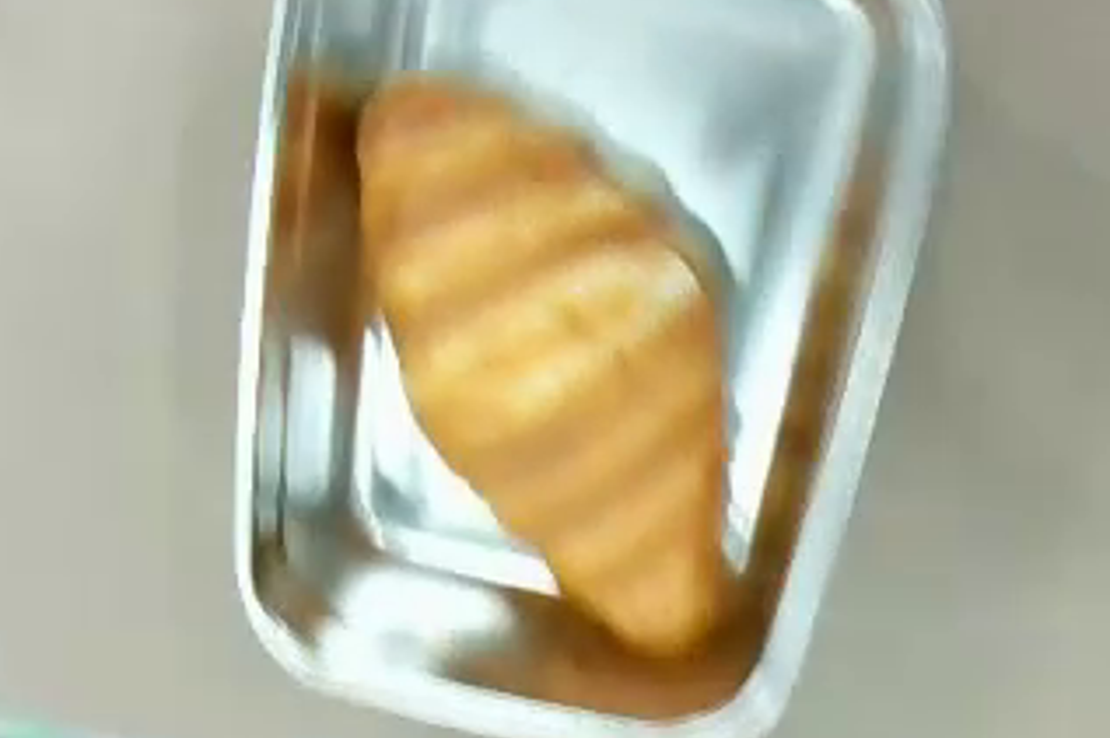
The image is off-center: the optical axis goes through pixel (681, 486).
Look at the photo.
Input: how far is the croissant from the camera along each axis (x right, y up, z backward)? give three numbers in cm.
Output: -2.6, 2.8, -26.2
